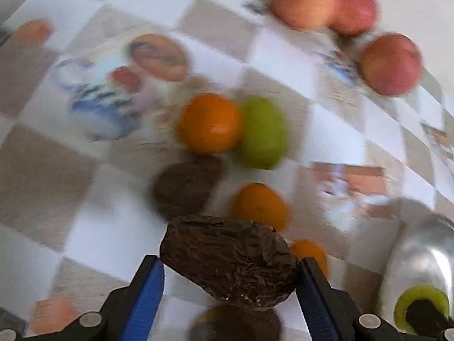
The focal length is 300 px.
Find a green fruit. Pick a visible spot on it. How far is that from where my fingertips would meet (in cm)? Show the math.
Where the fingertips would meet: at (226, 260), depth ≈ 13.1 cm
Green fruit: at (263, 144), depth ≈ 18.9 cm
Ahead = object depth - fingertip depth = 18.9 - 13.1 = 5.8 cm
Right of the fingertips ≈ 2.4 cm
Down from the fingertips ≈ -5.9 cm
Straight-line distance = sqrt(ahead^2 + right^2 + down^2) = sqrt(5.8^2 + 2.4^2 + (-5.9)^2) = 8.6 cm
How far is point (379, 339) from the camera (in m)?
0.064
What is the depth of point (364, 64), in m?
0.300
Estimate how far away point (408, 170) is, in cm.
28.6
